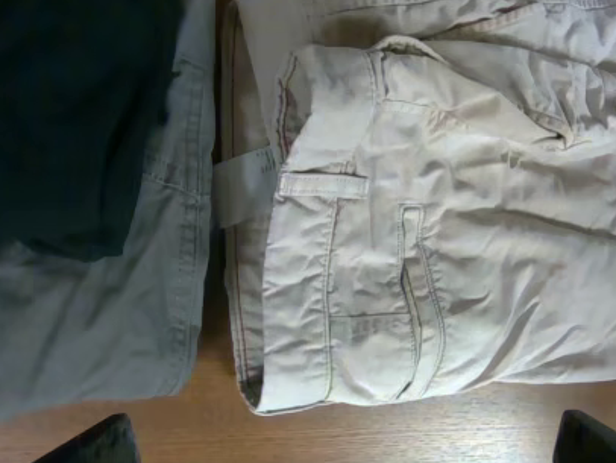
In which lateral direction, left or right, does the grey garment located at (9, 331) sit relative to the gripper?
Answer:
Left
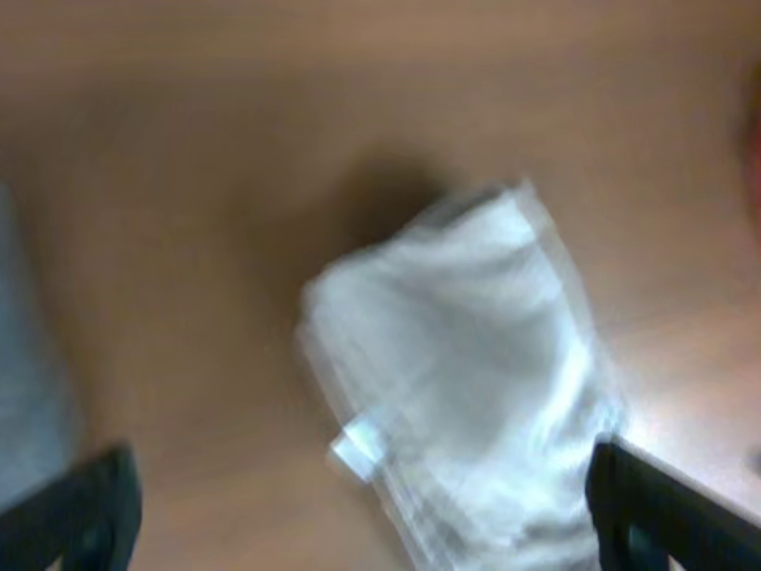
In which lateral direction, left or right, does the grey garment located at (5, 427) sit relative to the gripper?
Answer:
Left
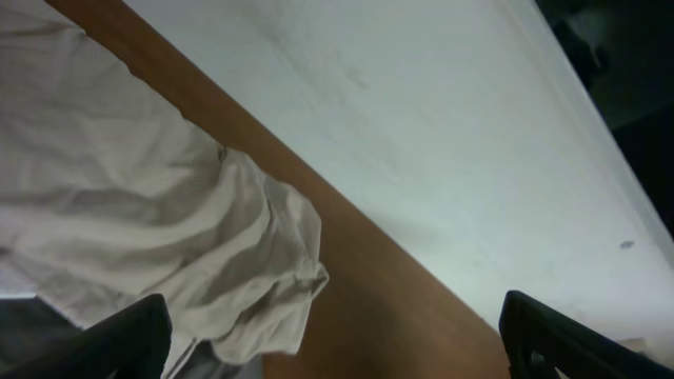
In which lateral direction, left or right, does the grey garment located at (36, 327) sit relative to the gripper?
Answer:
Left
